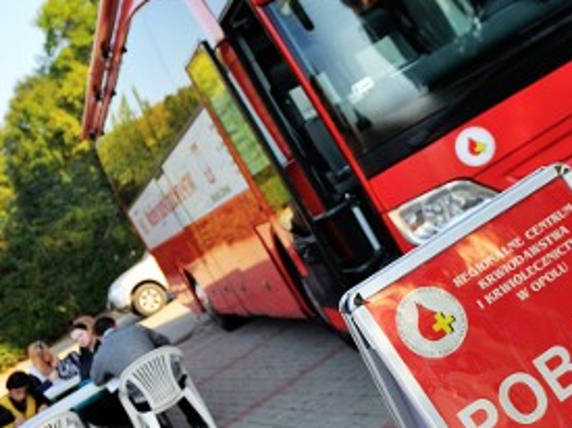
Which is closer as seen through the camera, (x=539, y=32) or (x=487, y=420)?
(x=487, y=420)

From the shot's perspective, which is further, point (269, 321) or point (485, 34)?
point (269, 321)

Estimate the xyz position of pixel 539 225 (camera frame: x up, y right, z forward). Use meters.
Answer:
(-0.04, 0.83, 3.54)

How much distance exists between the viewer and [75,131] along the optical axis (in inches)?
1769

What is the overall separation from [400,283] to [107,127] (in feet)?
44.0

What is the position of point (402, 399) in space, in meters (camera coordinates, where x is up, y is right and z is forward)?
(-0.65, 0.41, 3.67)

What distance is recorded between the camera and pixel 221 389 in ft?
40.4

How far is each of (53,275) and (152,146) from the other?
60.7ft

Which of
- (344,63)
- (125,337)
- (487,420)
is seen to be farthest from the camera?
(125,337)

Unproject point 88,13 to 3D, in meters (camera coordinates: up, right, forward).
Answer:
(8.44, -8.33, 43.92)

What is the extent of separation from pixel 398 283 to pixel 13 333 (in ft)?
93.5

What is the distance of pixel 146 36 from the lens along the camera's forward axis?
10.5 metres

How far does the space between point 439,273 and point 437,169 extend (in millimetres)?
3633

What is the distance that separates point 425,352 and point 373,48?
12.8ft

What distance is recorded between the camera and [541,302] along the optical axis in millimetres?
3469

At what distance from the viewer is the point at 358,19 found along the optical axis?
6936 millimetres

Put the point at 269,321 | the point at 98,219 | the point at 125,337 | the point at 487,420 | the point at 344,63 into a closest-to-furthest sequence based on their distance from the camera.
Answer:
the point at 487,420, the point at 344,63, the point at 125,337, the point at 269,321, the point at 98,219

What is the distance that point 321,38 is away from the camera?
6.93m

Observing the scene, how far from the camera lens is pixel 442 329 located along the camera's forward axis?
11.0 ft

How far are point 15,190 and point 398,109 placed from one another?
98.9 ft

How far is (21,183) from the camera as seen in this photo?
3445cm

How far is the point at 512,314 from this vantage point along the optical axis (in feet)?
11.2

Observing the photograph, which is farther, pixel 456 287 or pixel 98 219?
pixel 98 219
